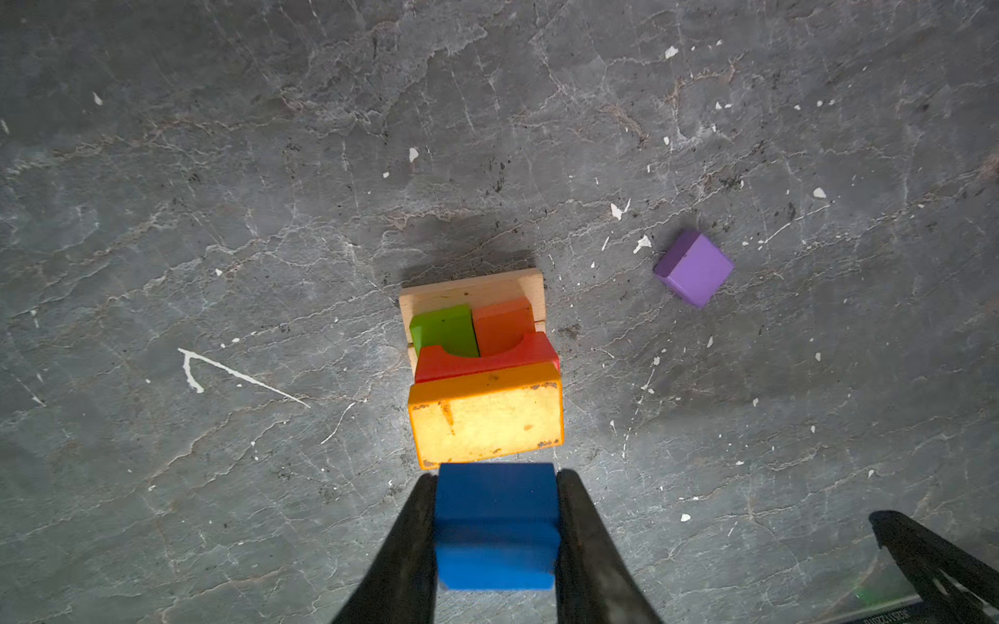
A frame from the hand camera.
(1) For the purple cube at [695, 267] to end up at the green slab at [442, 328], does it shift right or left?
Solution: Left.
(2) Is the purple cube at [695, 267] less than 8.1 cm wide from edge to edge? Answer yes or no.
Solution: Yes.
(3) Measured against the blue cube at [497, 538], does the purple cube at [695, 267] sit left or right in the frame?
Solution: Right.
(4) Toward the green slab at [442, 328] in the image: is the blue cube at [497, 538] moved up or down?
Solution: Up.
